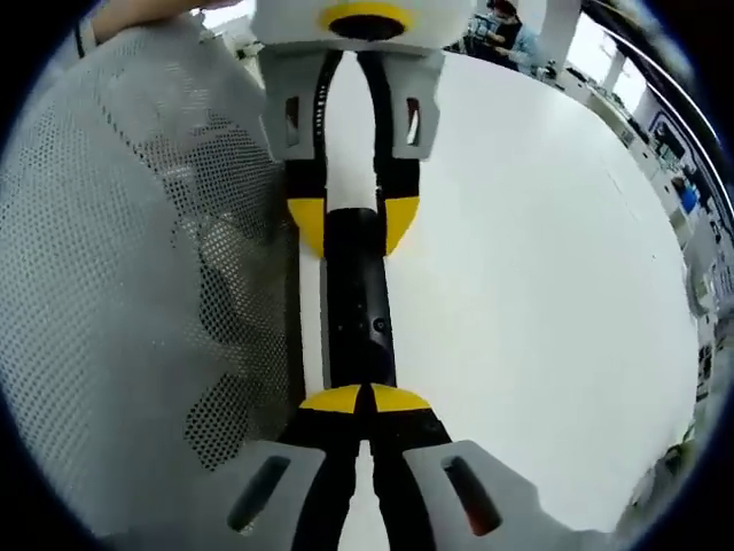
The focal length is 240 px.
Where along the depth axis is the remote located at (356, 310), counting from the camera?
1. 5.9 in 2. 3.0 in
1.
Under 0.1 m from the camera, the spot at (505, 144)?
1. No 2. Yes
1.
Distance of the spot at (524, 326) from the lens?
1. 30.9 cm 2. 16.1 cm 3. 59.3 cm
2.
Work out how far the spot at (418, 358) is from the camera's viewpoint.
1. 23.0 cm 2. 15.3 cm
2.
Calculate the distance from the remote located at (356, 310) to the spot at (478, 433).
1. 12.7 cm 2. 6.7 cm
1.
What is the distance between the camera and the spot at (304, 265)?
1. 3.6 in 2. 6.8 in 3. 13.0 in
2.
